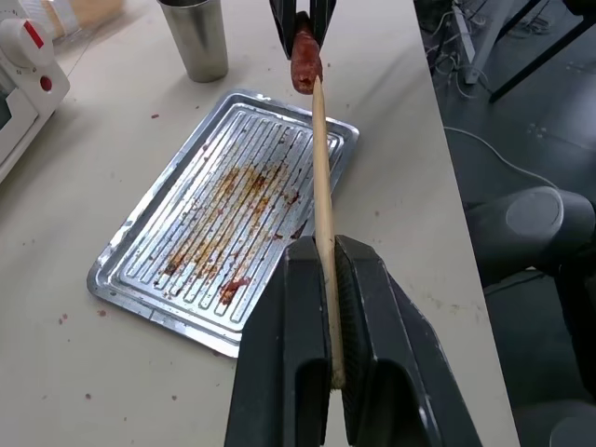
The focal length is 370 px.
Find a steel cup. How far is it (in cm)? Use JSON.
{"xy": [196, 38], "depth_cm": 34.5}
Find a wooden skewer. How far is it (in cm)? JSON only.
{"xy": [321, 186], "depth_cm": 11.8}
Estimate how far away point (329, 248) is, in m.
0.094
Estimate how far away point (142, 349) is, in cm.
22.9
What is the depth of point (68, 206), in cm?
30.1
